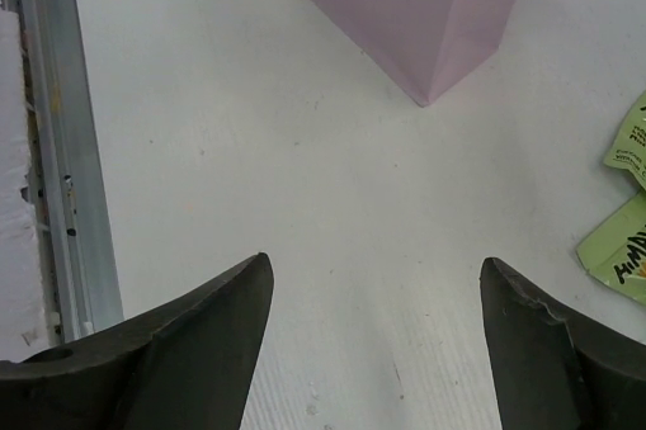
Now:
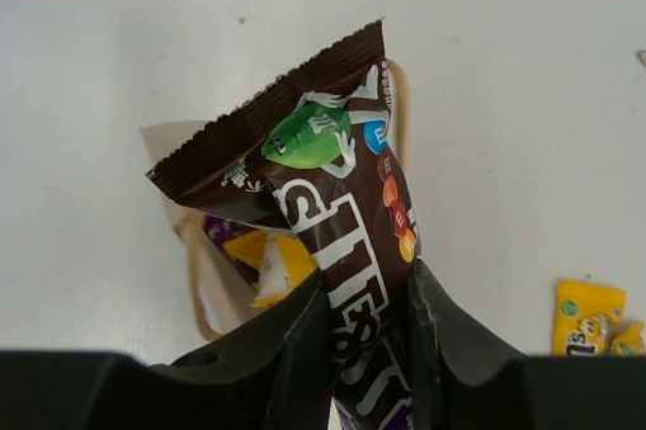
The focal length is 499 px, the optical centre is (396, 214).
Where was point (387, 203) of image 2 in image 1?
moved
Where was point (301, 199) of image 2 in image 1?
out of view
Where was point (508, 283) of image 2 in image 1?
out of view
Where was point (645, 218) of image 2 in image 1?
out of view
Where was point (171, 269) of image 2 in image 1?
[288, 24]
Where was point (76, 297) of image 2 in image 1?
[204, 65]
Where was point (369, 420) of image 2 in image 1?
moved
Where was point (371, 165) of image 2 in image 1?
moved
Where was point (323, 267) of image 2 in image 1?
moved
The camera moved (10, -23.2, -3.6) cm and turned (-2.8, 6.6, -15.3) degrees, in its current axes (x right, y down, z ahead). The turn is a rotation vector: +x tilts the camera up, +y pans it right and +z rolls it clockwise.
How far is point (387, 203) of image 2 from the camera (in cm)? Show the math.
Same point in image 1: it moved, so can't triangulate
Depth by eye ≈ 12.0 cm
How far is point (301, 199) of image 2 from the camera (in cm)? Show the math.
Same point in image 1: out of view, so can't triangulate
Depth by eye ≈ 11.0 cm
